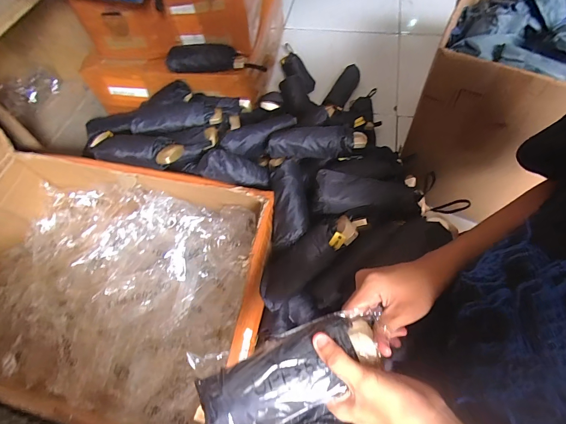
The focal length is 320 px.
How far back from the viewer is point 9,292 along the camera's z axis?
0.623 meters

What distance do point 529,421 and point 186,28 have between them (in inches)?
31.67

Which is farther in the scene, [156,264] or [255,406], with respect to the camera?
[156,264]

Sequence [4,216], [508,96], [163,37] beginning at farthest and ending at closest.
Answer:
[163,37] → [4,216] → [508,96]

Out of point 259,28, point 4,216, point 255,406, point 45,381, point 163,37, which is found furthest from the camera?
point 259,28

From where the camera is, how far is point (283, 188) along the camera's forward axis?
51.5 cm

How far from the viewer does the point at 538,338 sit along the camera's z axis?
0.799 feet

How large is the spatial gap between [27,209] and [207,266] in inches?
15.92

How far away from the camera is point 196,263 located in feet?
2.101

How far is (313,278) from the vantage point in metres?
0.468

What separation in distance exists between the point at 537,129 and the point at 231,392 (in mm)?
529

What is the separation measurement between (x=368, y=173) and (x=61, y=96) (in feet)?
2.751

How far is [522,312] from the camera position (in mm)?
260

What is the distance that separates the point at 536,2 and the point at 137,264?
787 millimetres

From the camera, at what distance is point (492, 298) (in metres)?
0.288

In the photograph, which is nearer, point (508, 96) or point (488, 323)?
point (488, 323)

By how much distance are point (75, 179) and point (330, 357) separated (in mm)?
651

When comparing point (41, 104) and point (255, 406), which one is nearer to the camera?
point (255, 406)

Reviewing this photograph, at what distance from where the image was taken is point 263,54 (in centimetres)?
93.9

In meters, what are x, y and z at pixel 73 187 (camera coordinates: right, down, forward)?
(-0.464, -0.054, 0.703)

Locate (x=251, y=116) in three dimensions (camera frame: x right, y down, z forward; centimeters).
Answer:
(-7.4, -22.4, 74.1)

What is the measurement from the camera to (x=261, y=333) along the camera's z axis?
494mm

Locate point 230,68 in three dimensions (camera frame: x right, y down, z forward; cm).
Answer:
(-11.8, -32.1, 70.8)
